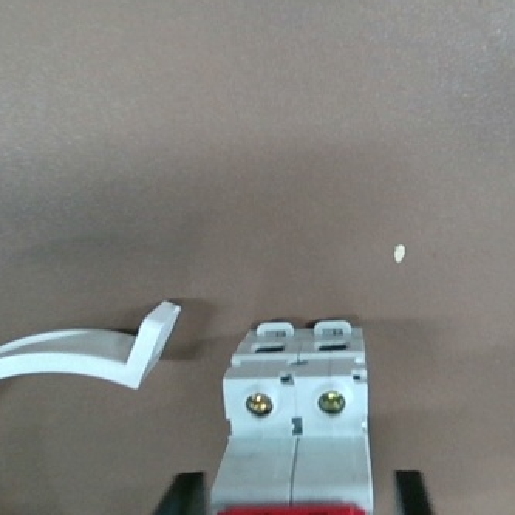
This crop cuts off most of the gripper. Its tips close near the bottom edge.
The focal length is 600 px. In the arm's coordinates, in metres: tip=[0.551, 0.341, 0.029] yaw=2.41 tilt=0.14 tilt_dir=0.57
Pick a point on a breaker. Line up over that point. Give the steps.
Breaker: at (291, 495)
Where the gripper would land: (298, 500)
Error right in the image ≈ 0.003 m
Error up in the image ≈ 0.023 m
Image right, in the arm's axes = (cos(yaw), sin(yaw)) = (cos(2.41), sin(2.41)) = (-0.744, 0.668)
Image up, in the arm's axes = (-sin(yaw), cos(yaw)) = (-0.668, -0.744)
Move = error right × image right + error up × image up = 0.003 × (-0.744, 0.668) + 0.023 × (-0.668, -0.744) = (-0.018, -0.015) m
New position = tip + move = (0.551, 0.341) + (-0.018, -0.015) = (0.533, 0.326) m
Distance to move = √((-0.018)² + (-0.015)²) = 0.023 m
Lined up before the move (within 0.02 m)? 0.023 ≥ 0.02, so no
